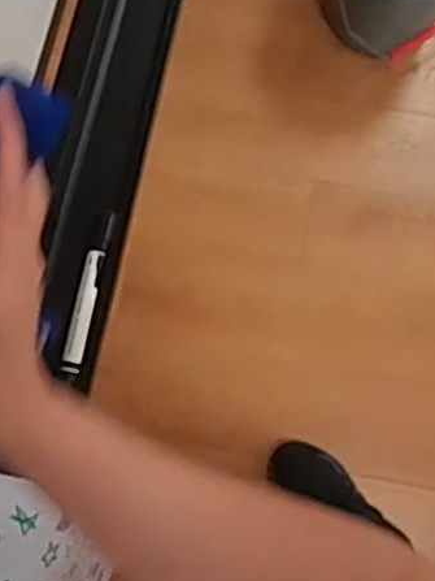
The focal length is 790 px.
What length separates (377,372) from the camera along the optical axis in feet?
4.08

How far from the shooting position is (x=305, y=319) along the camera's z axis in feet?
4.16

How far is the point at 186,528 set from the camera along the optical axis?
378 millimetres

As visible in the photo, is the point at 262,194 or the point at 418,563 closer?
the point at 418,563

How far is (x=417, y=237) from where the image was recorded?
130.4cm

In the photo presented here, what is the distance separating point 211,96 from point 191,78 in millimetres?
45

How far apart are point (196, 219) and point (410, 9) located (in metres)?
0.56

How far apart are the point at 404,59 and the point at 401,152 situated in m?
0.19

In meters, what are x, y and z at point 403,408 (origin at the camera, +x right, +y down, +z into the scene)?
(0.287, 0.182, 1.237)

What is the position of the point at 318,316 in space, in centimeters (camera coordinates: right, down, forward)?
(16.2, 4.1, 126.7)

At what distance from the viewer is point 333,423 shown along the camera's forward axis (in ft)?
4.03

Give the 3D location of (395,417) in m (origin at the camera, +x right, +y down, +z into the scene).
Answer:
(0.274, 0.195, 1.232)

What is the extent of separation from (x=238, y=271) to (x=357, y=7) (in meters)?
0.54

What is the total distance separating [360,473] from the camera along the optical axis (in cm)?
120.8

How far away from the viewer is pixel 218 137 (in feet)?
4.30

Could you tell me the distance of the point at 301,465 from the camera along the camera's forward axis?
1209 mm

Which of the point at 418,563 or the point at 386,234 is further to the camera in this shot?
the point at 386,234

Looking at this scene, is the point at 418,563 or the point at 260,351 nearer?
the point at 418,563

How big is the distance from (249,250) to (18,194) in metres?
0.90

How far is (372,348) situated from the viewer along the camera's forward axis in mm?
1253

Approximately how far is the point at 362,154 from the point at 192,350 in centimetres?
44.4
